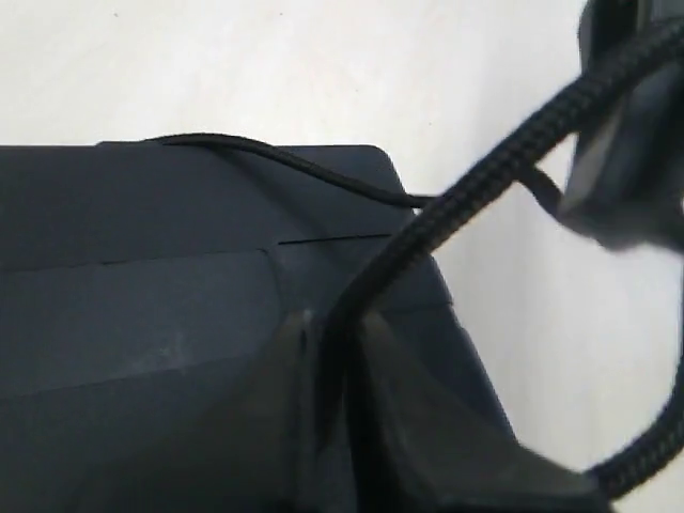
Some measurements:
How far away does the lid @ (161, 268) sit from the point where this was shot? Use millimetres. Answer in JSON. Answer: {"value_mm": 207}
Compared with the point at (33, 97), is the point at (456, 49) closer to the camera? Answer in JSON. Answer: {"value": false}
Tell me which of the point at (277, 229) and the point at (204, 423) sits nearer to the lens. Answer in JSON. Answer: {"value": "point at (204, 423)"}
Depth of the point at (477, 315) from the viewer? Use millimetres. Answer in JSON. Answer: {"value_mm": 312}
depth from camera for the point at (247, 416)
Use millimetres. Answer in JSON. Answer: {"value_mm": 72}
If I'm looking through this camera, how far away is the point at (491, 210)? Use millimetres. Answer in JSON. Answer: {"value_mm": 368}
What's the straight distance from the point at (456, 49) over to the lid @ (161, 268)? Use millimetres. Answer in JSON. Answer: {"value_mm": 369}
